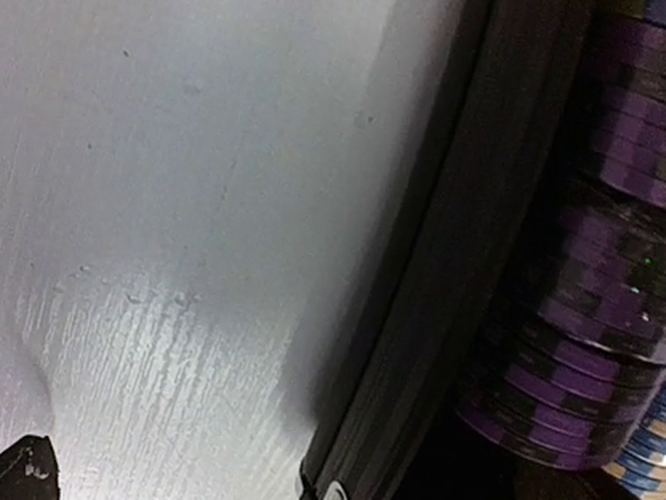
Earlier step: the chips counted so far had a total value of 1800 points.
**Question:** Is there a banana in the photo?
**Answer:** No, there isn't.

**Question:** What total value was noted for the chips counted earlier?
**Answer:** The total noted earlier was 1800 points.

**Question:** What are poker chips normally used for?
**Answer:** Placing bets in games.

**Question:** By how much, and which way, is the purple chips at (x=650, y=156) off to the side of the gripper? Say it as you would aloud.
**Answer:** two inches to the right

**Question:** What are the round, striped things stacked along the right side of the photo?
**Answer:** They look like poker chips.

